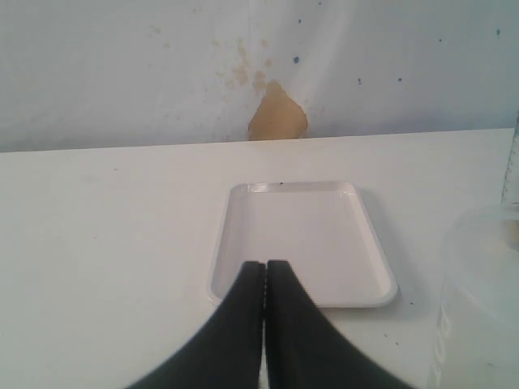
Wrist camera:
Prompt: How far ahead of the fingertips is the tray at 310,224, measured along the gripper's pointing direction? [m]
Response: Approx. 0.327 metres

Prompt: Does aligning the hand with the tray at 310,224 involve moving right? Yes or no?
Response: Yes

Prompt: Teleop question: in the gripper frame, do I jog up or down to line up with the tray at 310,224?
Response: Down

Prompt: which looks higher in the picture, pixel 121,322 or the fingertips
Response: The fingertips

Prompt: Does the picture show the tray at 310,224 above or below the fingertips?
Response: Above

